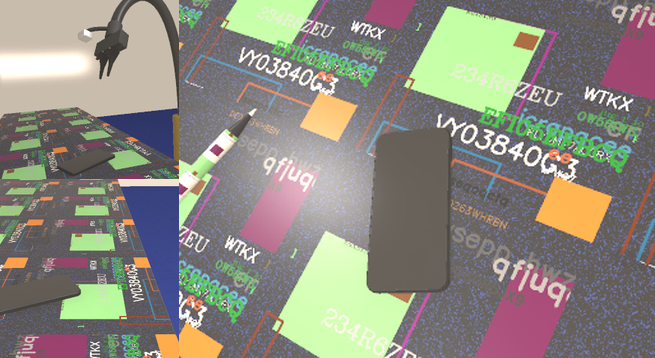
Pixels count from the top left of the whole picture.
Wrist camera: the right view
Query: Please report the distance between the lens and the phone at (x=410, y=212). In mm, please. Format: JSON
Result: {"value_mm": 373}
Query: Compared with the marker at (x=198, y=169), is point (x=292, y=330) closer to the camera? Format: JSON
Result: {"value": true}
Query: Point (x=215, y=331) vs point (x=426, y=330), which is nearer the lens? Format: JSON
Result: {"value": "point (x=426, y=330)"}
